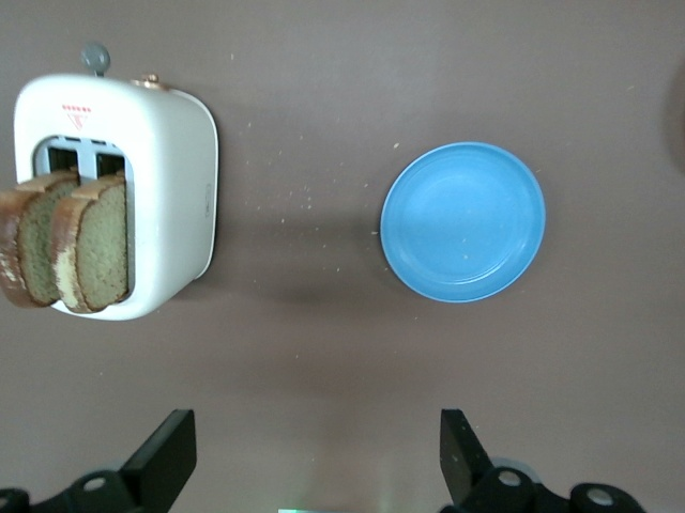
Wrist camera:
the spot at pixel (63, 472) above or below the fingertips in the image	below
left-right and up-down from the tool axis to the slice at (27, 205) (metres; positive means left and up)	+0.229, +0.091
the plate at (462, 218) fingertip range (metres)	0.406
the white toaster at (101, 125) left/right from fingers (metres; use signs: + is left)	+0.196
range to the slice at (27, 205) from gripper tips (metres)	0.289
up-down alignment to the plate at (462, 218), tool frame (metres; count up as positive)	+0.084
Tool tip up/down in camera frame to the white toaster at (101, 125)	up
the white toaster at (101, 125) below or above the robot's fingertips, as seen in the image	above
